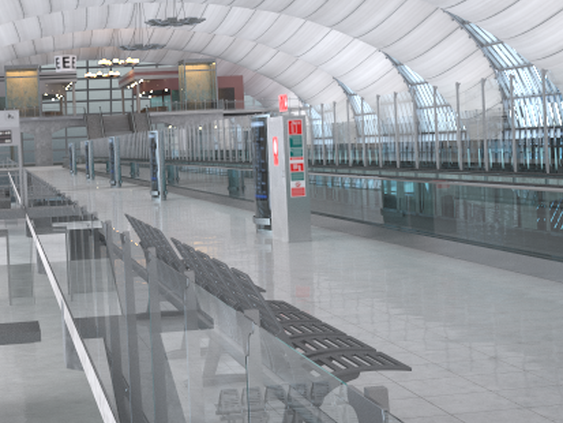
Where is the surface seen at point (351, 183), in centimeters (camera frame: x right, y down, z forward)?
(106, -43, 1864)

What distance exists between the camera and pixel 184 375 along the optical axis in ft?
12.9

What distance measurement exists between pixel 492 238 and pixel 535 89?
9.94 ft

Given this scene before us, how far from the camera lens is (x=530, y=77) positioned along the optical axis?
15753mm

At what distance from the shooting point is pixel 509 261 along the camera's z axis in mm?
12805

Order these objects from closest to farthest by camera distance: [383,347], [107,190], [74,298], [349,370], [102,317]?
[349,370] → [102,317] → [383,347] → [74,298] → [107,190]

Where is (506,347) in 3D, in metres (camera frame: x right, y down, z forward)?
(1.51, 0.91, 8.35)

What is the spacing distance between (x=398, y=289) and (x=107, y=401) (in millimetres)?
4773

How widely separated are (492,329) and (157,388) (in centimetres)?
488

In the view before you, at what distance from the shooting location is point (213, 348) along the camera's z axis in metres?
3.35

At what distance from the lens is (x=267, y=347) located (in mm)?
2646

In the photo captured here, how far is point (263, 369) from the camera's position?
106 inches

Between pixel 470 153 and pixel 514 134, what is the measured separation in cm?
159

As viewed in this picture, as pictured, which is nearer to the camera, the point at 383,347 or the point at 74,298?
the point at 383,347

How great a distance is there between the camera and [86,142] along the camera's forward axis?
188ft

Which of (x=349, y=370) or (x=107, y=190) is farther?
(x=107, y=190)

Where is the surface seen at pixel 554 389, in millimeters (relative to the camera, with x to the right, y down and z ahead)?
(1524, 992, 6961)

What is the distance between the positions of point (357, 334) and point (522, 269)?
390 cm

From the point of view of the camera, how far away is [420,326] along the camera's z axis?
936 cm

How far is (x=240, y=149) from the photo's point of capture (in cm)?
3468

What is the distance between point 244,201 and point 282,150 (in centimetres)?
896

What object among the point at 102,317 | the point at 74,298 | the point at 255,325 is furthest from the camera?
the point at 74,298
